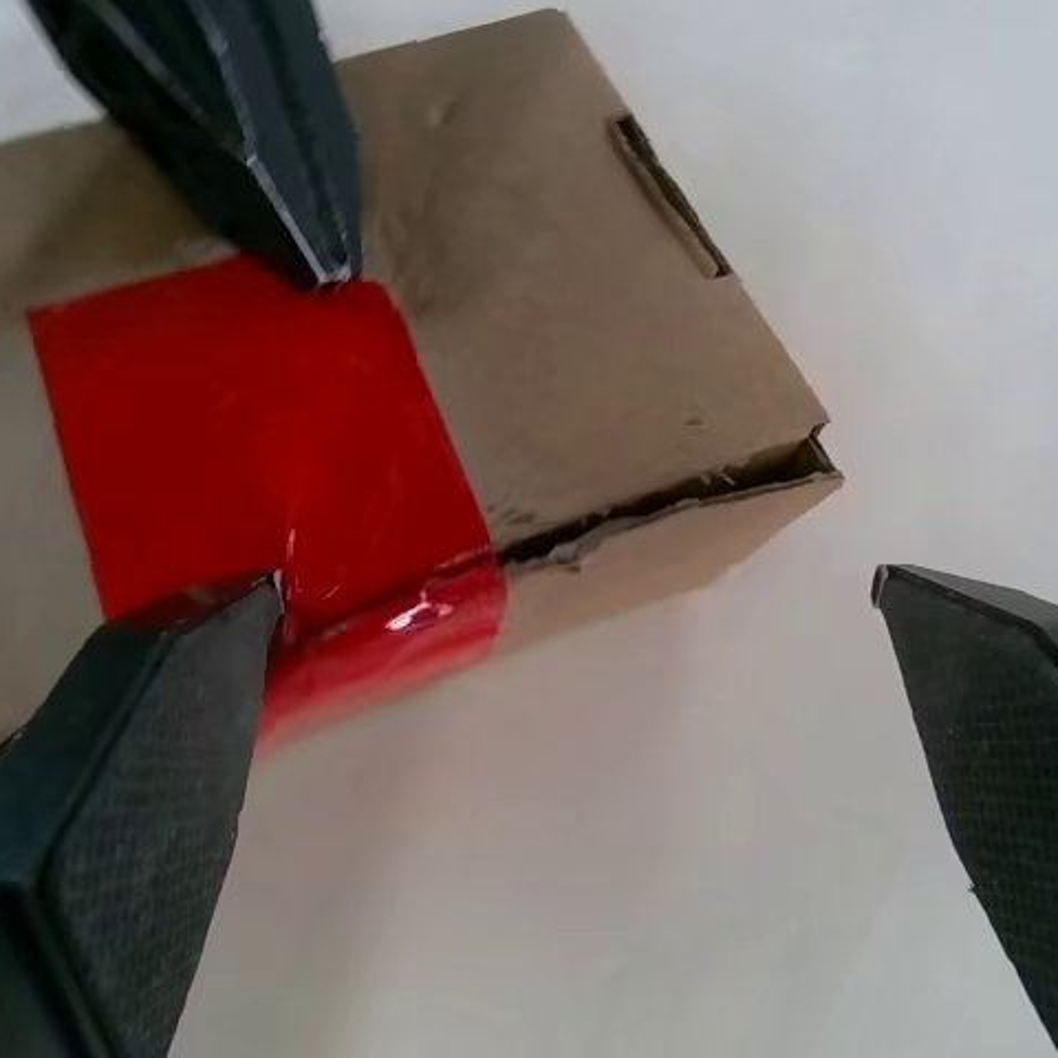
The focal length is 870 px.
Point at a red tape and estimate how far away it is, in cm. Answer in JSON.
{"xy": [252, 424], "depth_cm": 11.2}
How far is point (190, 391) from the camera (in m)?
0.113
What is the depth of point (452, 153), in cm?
13.3
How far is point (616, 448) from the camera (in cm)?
11.6
